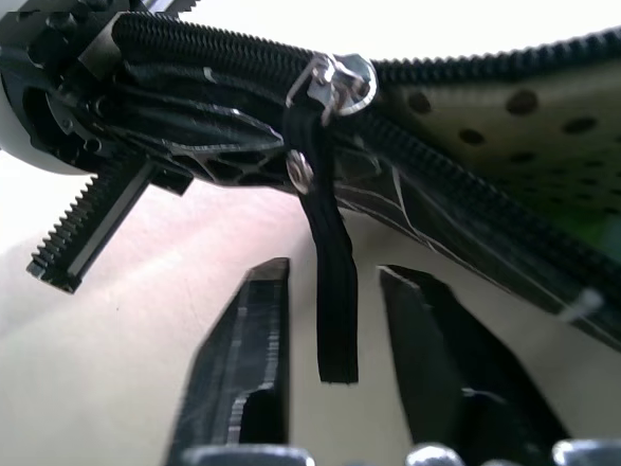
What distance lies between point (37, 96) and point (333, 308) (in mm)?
91

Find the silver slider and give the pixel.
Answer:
(334, 78)

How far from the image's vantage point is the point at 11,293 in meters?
0.225

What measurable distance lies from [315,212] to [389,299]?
0.033 meters

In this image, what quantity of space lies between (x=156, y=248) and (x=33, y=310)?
0.242 ft

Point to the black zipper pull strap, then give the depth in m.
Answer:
(330, 290), 0.084 m

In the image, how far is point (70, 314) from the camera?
0.668 feet

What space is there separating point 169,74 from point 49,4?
0.122 ft

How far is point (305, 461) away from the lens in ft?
0.163

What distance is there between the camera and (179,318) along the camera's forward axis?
180 mm

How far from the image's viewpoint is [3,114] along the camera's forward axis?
10.6cm

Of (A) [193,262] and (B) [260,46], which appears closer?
(B) [260,46]

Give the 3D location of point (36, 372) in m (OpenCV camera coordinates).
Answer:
(-0.125, 0.064, 0.188)

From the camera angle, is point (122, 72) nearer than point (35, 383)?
Yes

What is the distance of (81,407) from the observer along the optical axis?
0.555 feet

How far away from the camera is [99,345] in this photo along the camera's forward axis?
186mm

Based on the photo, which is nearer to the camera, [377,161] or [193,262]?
[377,161]

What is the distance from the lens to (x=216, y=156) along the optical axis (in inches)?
3.39

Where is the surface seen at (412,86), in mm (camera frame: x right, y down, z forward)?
(15, -22, 61)
